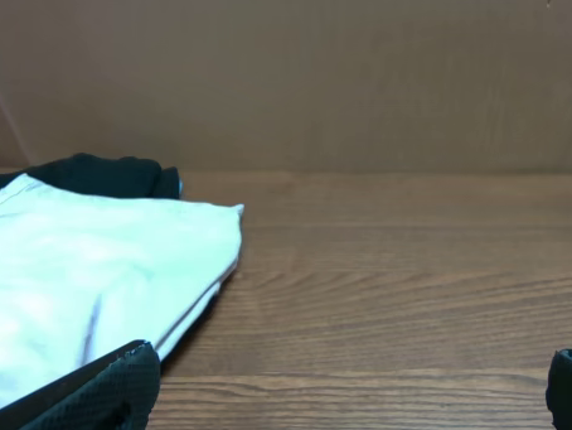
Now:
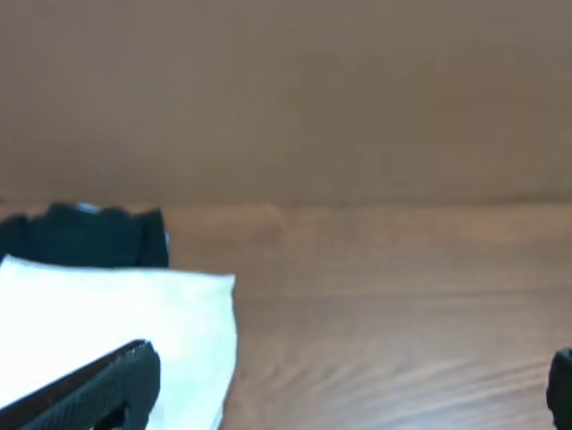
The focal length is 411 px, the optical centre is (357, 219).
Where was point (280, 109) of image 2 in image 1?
[296, 52]
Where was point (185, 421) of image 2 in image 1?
[178, 286]
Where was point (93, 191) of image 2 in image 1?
[114, 149]
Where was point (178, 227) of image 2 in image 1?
[192, 183]
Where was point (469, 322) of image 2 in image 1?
[490, 246]
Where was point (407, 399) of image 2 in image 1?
[426, 298]
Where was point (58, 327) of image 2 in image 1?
[61, 225]
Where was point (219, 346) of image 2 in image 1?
[223, 245]
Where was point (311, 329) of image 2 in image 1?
[321, 248]
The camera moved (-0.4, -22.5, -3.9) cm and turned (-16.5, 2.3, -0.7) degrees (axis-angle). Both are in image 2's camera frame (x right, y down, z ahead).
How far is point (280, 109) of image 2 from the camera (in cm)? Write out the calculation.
In image 1: (296, 52)
Lens distortion: small
Corrected for the turn = (296, 52) rotated by (16.5, -2.3, 0.7) degrees = (269, -112)
Parallax in y = -112 - 109 = -221 px
Pixels from centre = -112 - 219 = -331 px
Depth = (focal length · move down - pixels from centre · move ahead) / parallax = (411 · (-22.5) - (-331) · (-3.9)) / (-221) = (-9247.5 - 1290.9) / (-221) = -10538.4 / (-221) = 47.7 cm
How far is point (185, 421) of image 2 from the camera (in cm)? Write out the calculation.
In image 1: (178, 286)
Lens distortion: small
Corrected for the turn = (178, 286) rotated by (16.5, -2.3, 0.7) degrees = (159, 165)
Parallax in y = 165 - 421 = -256 px
Pixels from centre = 165 - 219 = -54 px
Depth = (focal length · move down - pixels from centre · move ahead) / parallax = (411 · (-22.5) - (-54) · (-3.9)) / (-256) = (-9247.5 - 210.6) / (-256) = -9458.1 / (-256) = 36.9 cm
